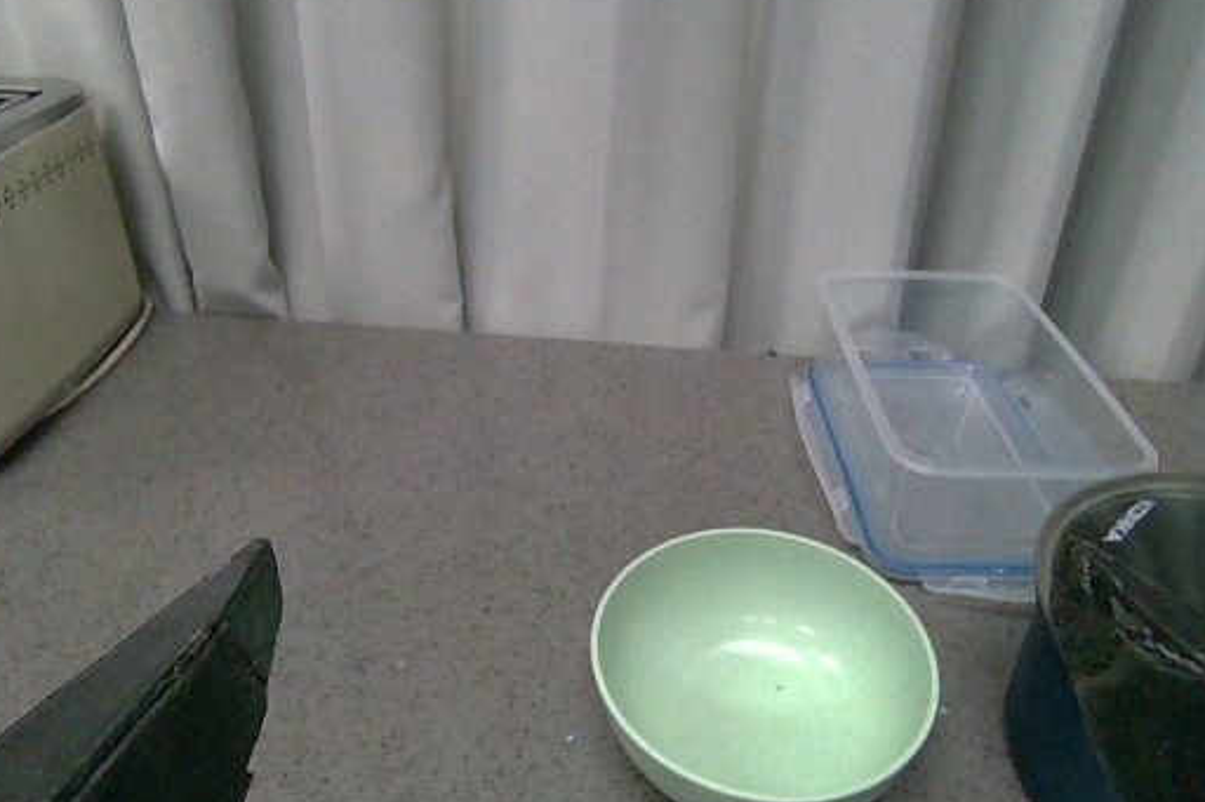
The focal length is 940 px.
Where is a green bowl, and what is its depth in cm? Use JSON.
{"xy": [766, 671], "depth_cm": 42.0}
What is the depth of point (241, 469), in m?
0.57
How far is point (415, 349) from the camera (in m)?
0.70
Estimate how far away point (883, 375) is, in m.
0.65
